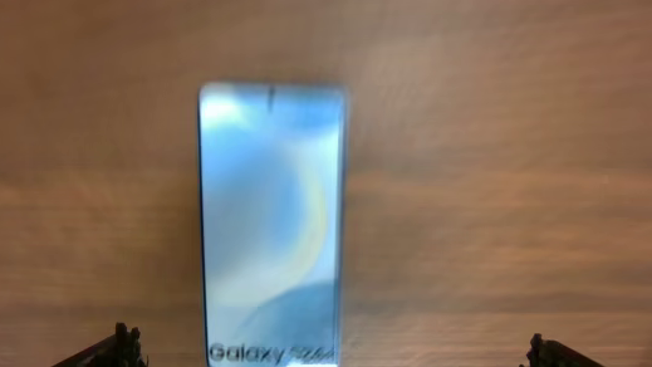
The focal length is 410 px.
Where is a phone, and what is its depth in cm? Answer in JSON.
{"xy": [271, 140], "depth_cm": 21.2}
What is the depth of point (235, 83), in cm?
21.6
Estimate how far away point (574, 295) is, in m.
0.246
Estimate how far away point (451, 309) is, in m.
0.245
